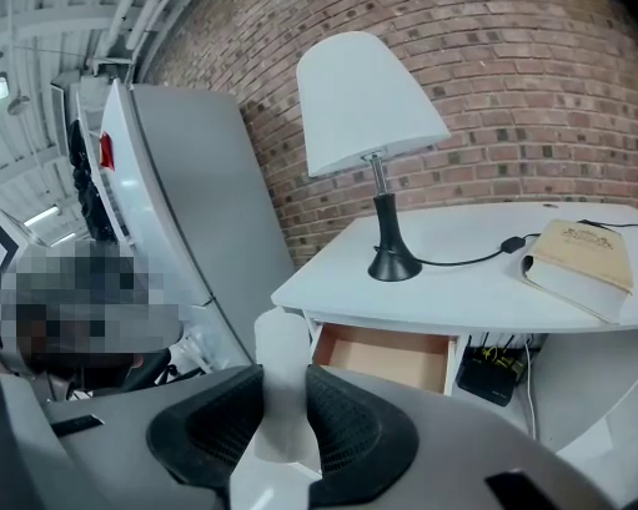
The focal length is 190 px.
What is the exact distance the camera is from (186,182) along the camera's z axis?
20.87 inches

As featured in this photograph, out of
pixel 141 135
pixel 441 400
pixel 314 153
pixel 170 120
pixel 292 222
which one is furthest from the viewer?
pixel 292 222

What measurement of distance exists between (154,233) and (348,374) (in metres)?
0.717

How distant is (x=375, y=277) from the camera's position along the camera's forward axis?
337 mm

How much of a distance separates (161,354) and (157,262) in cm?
46.7

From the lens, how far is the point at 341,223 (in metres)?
0.878

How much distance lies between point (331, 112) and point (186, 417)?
0.289 meters

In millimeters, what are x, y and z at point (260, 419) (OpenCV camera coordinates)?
(-32, 99, 86)

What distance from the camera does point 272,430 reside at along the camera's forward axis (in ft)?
0.280

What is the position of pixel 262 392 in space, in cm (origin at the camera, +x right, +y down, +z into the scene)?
(-3.1, 8.1, 9.1)

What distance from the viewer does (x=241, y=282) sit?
0.707 meters

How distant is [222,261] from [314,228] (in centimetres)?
47.8

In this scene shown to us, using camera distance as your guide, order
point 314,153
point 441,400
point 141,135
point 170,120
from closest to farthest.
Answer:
point 441,400
point 314,153
point 141,135
point 170,120

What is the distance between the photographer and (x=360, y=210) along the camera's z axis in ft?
2.681

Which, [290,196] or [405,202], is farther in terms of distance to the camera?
[290,196]

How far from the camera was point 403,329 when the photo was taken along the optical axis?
0.311m

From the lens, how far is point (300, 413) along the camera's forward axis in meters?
0.091

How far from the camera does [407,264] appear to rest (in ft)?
1.028

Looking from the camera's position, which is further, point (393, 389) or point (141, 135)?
point (141, 135)

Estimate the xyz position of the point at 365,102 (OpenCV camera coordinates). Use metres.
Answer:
(0.056, -0.171, 0.185)

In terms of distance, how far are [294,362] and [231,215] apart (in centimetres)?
71.4

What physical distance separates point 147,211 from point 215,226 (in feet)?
0.782

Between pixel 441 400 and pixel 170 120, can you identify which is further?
pixel 170 120
